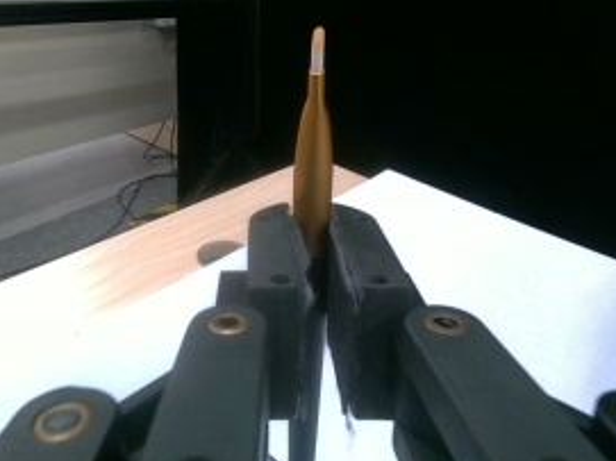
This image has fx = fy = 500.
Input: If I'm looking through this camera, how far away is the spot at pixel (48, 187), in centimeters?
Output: approximately 163 centimeters
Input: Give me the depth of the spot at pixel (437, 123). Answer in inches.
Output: approximately 47 inches
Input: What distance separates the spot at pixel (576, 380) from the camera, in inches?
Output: approximately 13 inches
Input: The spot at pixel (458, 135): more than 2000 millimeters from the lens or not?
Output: no
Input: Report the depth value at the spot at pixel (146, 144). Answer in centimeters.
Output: approximately 199 centimeters
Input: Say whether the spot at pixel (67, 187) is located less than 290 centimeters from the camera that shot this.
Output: yes
